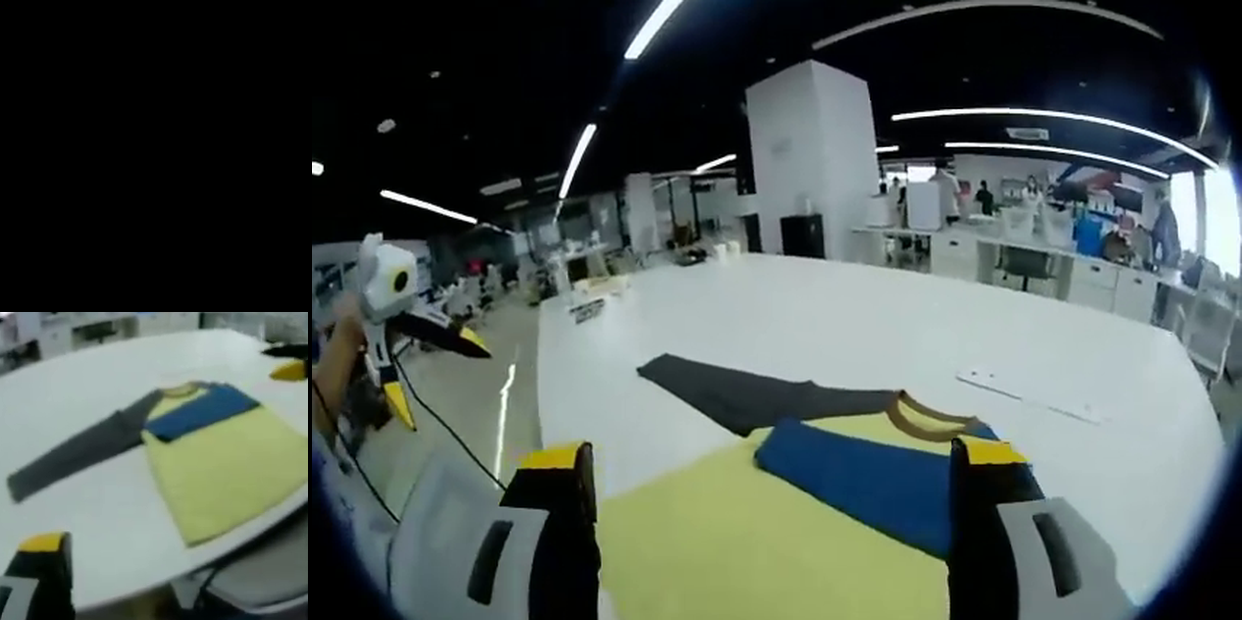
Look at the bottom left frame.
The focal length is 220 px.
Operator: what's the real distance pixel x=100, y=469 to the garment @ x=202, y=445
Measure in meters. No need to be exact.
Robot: 0.21 m
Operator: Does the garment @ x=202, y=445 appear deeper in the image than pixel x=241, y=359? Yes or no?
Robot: no
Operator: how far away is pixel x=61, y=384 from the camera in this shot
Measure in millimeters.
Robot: 721 mm
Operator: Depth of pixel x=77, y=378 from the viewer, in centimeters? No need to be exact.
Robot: 74 cm
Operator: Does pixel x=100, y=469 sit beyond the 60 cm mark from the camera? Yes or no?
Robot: no
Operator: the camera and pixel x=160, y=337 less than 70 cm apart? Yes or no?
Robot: no
